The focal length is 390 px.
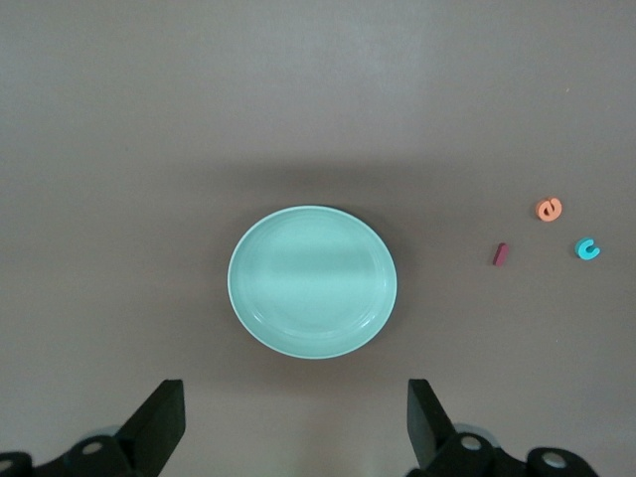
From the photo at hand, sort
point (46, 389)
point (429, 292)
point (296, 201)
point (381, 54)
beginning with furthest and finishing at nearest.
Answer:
point (46, 389) > point (429, 292) > point (296, 201) > point (381, 54)

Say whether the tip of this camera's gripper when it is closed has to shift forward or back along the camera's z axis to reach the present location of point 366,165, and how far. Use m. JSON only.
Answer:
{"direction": "forward", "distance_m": 0.260}

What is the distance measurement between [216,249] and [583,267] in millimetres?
441

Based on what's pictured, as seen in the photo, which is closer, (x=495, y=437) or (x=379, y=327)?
(x=379, y=327)

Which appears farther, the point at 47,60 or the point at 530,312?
the point at 530,312

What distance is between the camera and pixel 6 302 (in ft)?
1.638

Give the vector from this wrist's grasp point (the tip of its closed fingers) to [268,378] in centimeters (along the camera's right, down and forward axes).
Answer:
(-6.1, 12.3, 36.2)

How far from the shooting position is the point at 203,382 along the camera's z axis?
1.746 ft

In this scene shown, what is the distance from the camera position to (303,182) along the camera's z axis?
1.419 feet

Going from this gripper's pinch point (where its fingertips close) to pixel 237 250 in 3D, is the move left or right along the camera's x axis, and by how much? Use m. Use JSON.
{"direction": "left", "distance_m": 0.085}

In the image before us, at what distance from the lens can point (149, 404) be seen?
0.128 meters

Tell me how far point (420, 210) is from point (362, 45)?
0.606ft

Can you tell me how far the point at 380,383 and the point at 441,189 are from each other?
0.272 meters

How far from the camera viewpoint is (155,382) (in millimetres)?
535

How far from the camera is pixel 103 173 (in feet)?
1.433

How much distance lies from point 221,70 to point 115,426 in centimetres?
52.1

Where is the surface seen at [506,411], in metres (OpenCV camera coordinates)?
(0.258, 0.235, 0.531)

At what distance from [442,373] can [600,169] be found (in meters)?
0.307

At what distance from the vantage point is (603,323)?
480 millimetres

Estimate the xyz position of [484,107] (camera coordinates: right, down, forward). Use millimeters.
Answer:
(170, -141, 399)

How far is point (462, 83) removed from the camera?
39.2 cm

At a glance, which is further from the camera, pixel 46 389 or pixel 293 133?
pixel 46 389

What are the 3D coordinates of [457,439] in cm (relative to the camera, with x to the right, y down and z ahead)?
(3.8, 5.5, 10.7)

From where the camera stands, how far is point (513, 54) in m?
0.381

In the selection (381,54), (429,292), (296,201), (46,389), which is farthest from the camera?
(46,389)

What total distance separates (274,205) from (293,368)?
22.6 cm

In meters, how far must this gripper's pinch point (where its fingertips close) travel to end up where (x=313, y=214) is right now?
0.284
